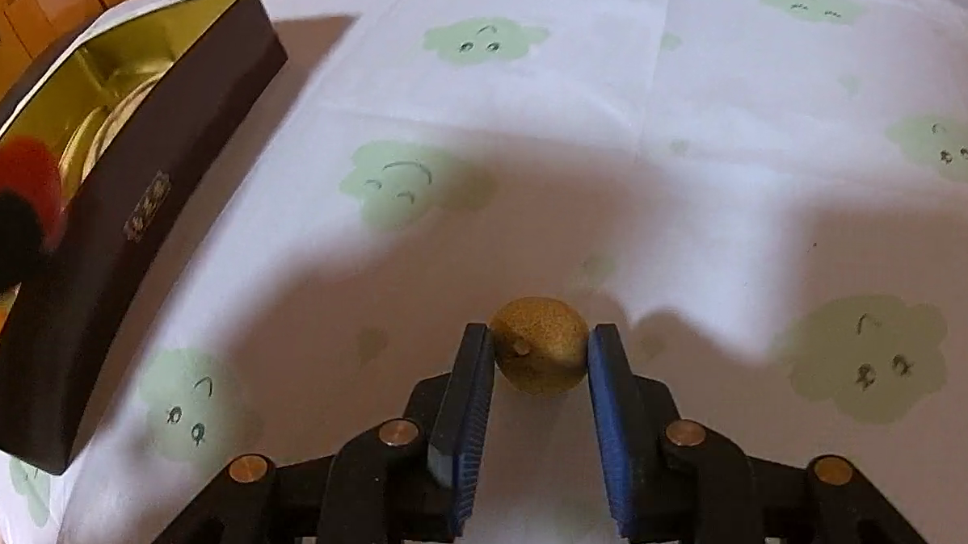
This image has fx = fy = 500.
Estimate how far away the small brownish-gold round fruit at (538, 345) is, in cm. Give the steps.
Real span ≈ 2.6 cm
Edge pixels: (538, 296), (538, 395)
Span in pixels = 395 − 296 = 99 px
Depth = focal length × real span / span in pixels = 500 × 2.6 / 99 = 13.1 cm
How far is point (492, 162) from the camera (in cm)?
19.6
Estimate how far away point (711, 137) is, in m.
0.191
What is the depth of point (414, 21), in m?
0.273
